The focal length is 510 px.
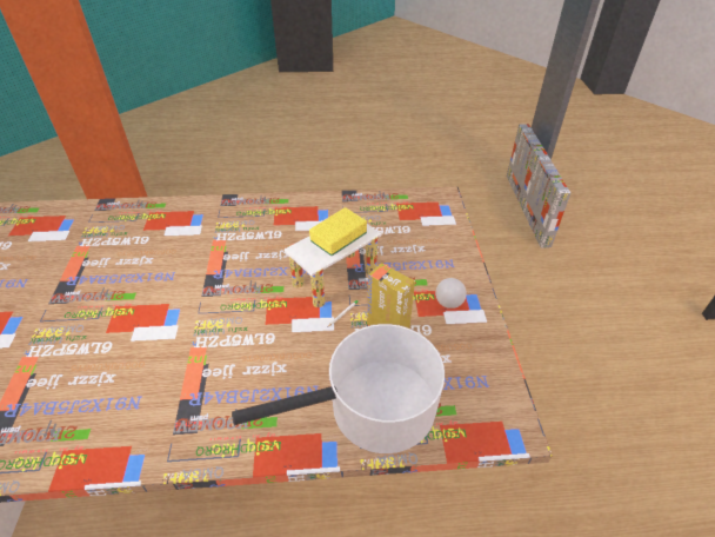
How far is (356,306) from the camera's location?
1.142 meters

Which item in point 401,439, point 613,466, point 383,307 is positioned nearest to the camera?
point 401,439

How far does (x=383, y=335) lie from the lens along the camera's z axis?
97.5 cm

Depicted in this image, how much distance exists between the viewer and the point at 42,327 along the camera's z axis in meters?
1.100

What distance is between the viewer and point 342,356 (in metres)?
0.953

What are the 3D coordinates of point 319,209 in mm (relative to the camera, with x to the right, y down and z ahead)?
(-103, -161, 1392)

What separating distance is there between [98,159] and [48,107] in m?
0.259

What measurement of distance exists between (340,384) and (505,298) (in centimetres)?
134.4

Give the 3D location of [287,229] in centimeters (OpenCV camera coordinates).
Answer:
(-18.1, -10.2, 133.2)

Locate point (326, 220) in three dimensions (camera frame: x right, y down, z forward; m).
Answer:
(-0.068, -0.104, 1.121)

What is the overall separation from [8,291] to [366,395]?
0.852m

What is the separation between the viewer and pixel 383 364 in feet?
3.370

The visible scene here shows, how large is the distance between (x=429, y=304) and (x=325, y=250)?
0.266 meters

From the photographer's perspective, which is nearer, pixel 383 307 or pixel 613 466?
pixel 383 307

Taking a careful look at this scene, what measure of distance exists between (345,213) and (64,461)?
0.702 m

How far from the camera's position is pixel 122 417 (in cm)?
95.1

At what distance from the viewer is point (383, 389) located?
98.7cm

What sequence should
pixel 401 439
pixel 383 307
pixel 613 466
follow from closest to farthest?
pixel 401 439 < pixel 383 307 < pixel 613 466

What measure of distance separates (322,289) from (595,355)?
1337 mm

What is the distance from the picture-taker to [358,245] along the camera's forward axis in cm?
111.7

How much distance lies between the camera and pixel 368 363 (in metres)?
1.028
